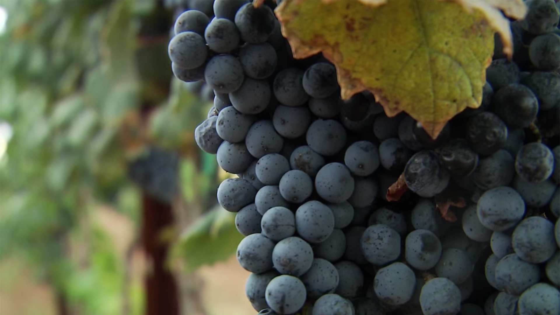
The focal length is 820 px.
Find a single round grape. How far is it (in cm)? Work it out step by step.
Pixel: (534, 240)
Opposite edges: (532, 216), (536, 263)
Size in the image = sqrt((536 - 532)^2 + (263 - 216)^2) = 47 px
Actual size: about 1.3 cm
Depth = focal length * actual size / size in the image = 820 * 1.3 / 47 = 22.7 cm
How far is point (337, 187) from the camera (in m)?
0.238
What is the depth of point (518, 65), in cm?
24.2
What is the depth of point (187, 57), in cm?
24.2
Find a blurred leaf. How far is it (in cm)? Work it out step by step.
Pixel: (209, 240)
Opposite edges: (183, 260), (234, 217)
Size in the image = sqrt((234 - 183)^2 + (260 - 217)^2) = 67 px
Actual size: about 3.9 cm
Depth = focal length * actual size / size in the image = 820 * 3.9 / 67 = 47.7 cm
